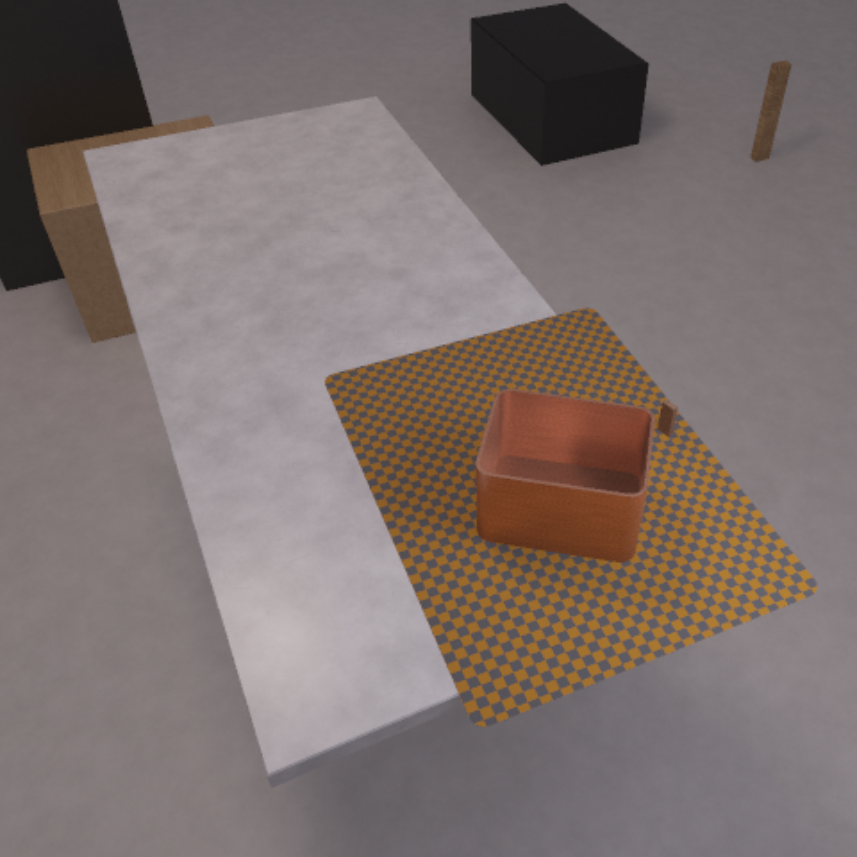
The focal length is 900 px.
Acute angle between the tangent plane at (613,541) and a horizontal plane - 90 degrees
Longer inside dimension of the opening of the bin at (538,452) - 0.189 metres
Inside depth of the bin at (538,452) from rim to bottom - 0.117 metres
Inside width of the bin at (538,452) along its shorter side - 0.140 metres
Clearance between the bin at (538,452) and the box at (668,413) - 0.087 metres
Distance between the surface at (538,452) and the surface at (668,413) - 0.186 metres
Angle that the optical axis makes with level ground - 45 degrees
